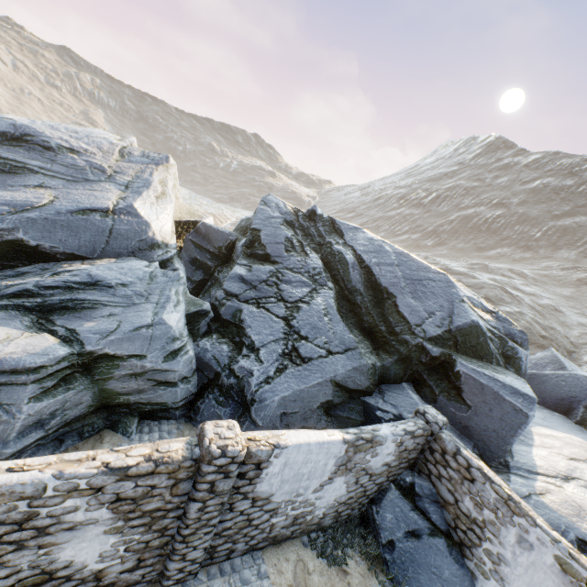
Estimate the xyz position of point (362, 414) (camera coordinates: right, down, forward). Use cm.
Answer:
(231, 402, 978)

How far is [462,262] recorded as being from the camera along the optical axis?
5272 centimetres

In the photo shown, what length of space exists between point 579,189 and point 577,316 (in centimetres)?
5056

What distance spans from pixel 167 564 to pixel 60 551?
1885 millimetres

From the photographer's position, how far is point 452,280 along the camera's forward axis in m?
12.7

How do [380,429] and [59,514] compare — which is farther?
[380,429]

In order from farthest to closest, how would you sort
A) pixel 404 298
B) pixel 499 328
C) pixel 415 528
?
pixel 499 328 > pixel 404 298 > pixel 415 528

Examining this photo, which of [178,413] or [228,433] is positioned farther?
[178,413]

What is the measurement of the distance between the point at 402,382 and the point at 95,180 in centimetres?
1494

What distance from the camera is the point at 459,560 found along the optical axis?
6887 millimetres

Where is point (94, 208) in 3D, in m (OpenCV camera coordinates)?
(-7.32, -3.13, 10.81)

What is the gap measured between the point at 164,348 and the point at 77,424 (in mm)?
2648

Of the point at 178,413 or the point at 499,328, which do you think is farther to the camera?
the point at 499,328

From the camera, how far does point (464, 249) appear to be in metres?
64.6

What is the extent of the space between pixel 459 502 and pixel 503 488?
1.14 metres

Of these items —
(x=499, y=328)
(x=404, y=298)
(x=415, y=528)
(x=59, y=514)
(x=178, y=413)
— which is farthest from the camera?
(x=499, y=328)

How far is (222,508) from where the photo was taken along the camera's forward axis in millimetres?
5152

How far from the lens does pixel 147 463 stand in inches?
167

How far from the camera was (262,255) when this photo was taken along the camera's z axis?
1282 cm

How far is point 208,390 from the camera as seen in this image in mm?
9188

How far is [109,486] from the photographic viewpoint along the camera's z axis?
13.4 ft

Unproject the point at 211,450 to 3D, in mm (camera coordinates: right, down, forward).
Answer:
(-1275, 2443, 4559)

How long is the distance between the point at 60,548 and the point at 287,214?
44.4ft
